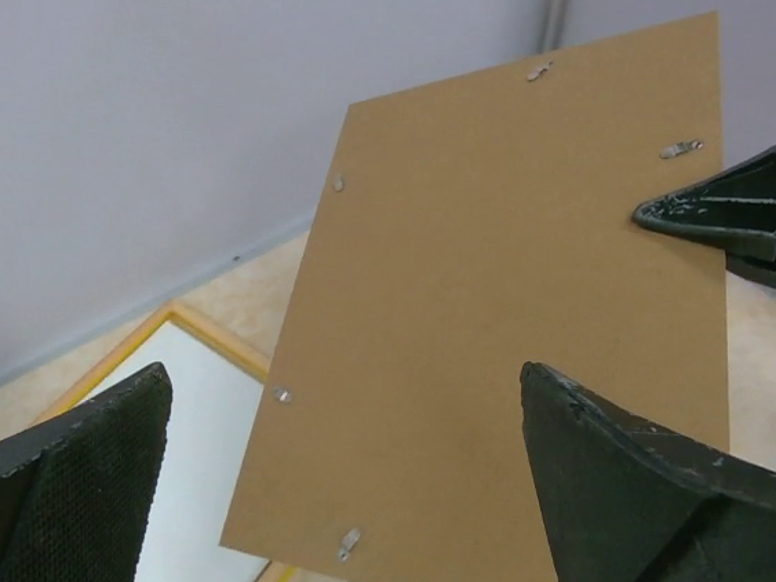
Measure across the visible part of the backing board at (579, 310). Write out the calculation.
Actual size ≈ 30.0 cm
Endpoints: (310, 235), (726, 352)
Size in pixels = sqrt((726 - 310)^2 + (352 - 235)^2) = 432 px
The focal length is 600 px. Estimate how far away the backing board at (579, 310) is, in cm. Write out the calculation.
Distance from the camera = focal length * actual size / size in pixels = 600 * 30.0 / 432 = 41.7 cm
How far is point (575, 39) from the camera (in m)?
0.860
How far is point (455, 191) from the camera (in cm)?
43.5
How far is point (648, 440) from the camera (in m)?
0.095
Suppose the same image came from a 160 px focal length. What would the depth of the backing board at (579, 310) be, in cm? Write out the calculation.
Distance from the camera = focal length * actual size / size in pixels = 160 * 30.0 / 432 = 11.1 cm
